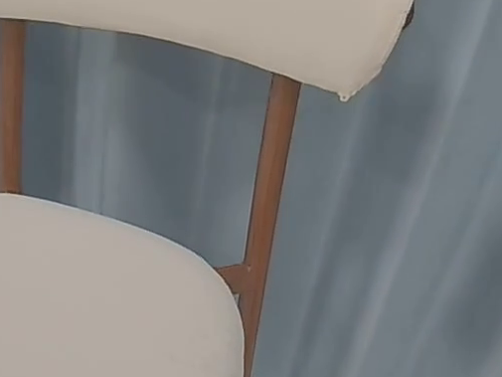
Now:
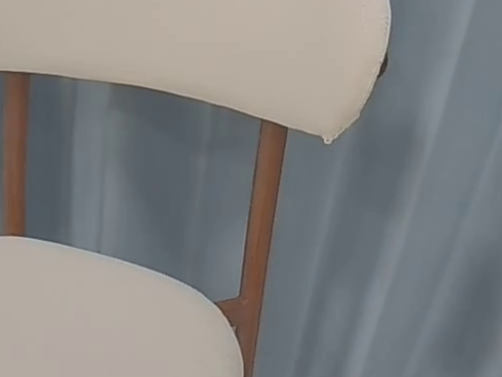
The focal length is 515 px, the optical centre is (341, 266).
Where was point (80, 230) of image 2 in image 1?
[81, 188]
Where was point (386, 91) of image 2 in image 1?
[409, 48]
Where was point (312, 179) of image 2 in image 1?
[325, 140]
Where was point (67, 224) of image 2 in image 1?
[68, 182]
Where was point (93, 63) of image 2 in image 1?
[94, 9]
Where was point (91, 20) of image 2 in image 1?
out of view
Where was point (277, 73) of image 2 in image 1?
[292, 22]
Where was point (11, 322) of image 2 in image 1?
out of view
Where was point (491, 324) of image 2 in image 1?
out of view
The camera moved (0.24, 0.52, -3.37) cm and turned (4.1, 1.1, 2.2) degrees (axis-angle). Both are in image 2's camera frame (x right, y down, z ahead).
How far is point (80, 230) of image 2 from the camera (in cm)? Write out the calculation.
In image 1: (81, 188)
Lens distortion: too large to triangulate
Depth by eye ~ 68.0 cm
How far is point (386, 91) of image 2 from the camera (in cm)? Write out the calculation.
In image 1: (409, 48)
Lens distortion: too large to triangulate
Depth by eye ~ 61.7 cm
